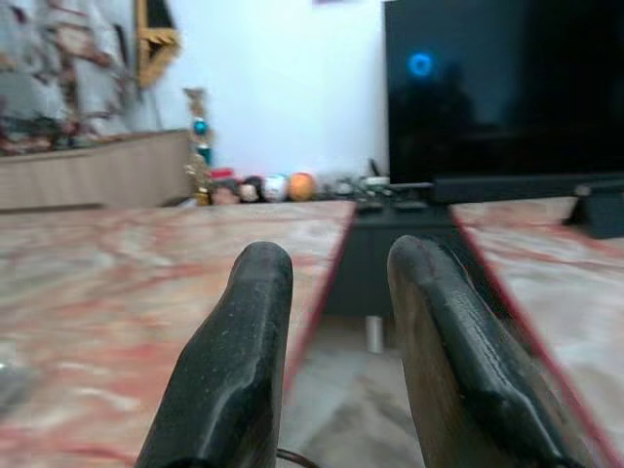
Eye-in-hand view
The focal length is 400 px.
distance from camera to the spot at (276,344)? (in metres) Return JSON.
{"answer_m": 0.064}

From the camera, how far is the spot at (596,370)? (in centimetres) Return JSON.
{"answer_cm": 31.1}

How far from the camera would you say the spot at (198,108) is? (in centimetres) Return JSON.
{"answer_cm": 162.9}

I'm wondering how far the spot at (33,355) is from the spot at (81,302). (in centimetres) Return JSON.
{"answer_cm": 11.6}

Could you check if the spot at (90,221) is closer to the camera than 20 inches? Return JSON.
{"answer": false}

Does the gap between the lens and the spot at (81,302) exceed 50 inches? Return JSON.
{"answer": false}

